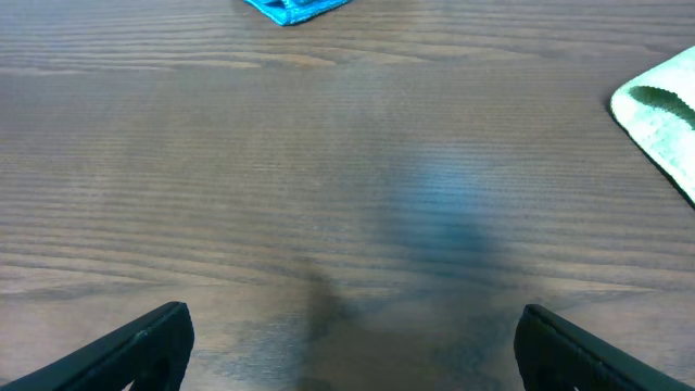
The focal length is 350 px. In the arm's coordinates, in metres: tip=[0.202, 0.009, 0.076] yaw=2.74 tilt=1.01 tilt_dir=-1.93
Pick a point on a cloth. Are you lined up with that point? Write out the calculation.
Cloth: at (653, 102)
Going straight down, the gripper lands at: (359, 362)
Gap right in the picture ≈ 0.192 m
Gap up in the picture ≈ 0.150 m
Picture right, in the arm's axes = (cos(yaw), sin(yaw)) = (cos(2.74), sin(2.74)) = (-0.920, 0.391)
Picture up, in the arm's axes = (-sin(yaw), cos(yaw)) = (-0.391, -0.920)
Move = gap right × picture right + gap up × picture up = 0.192 × (-0.920, 0.391) + 0.150 × (-0.391, -0.920) = (-0.235, -0.063) m
Target = tip + move = (0.202, 0.009) + (-0.235, -0.063) = (-0.033, -0.054) m
Distance to move = √((-0.235)² + (-0.063)²) = 0.243 m
Lined up (within 0.02 m)? 0.243 ≥ 0.02, so no
